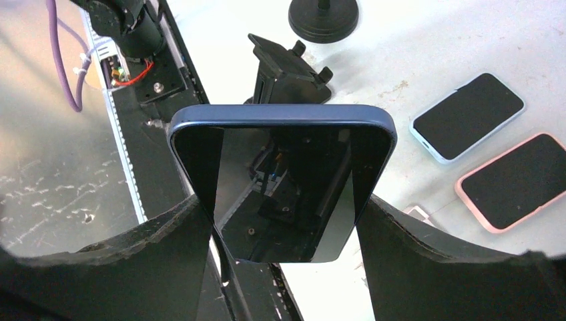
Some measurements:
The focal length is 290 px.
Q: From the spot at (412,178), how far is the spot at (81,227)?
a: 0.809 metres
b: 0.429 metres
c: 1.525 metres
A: b
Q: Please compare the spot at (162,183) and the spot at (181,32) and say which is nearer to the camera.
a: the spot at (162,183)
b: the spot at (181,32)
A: a
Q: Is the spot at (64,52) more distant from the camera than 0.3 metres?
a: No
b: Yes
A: b
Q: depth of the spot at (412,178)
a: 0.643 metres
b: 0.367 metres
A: b
